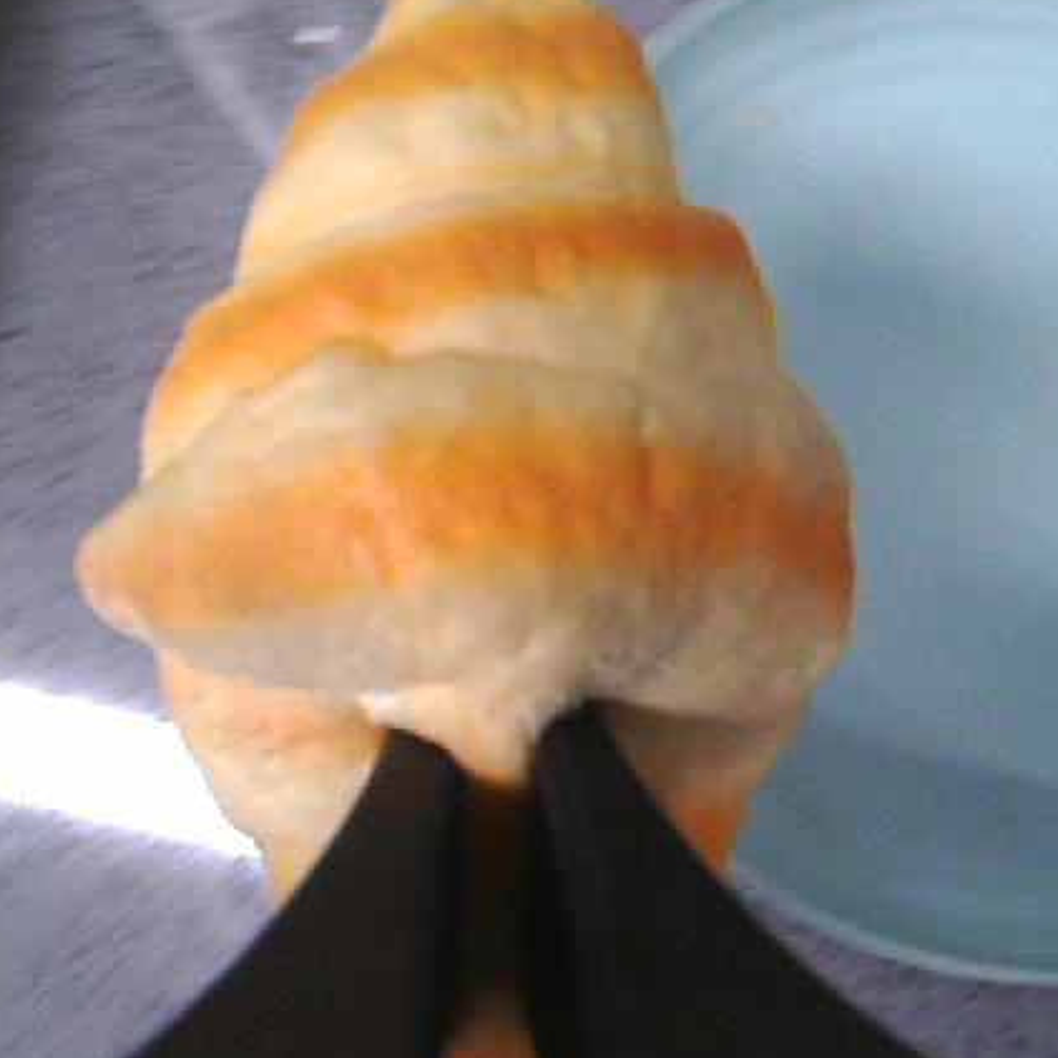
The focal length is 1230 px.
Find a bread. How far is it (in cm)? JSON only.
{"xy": [491, 463], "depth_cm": 10.2}
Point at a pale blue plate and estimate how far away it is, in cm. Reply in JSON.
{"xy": [1001, 141], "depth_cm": 26.3}
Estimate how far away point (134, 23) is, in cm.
28.3
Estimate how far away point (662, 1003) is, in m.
0.068
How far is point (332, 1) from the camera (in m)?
0.281
